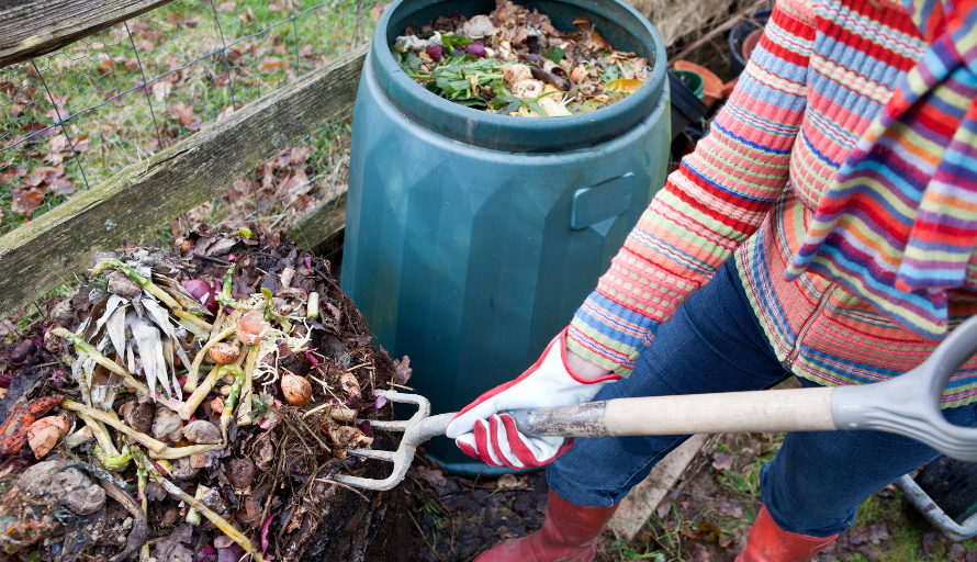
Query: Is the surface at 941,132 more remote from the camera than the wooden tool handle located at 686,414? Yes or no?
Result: No.
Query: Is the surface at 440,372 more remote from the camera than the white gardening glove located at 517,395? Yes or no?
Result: Yes.
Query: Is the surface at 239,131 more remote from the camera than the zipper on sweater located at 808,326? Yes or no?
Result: Yes.
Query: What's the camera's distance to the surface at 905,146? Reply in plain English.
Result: Seen from the camera, the surface at 905,146 lies at a depth of 73.3 centimeters.
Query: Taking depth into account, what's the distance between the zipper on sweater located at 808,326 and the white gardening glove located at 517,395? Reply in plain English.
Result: From the zipper on sweater located at 808,326 to the white gardening glove located at 517,395 it is 31.6 centimeters.
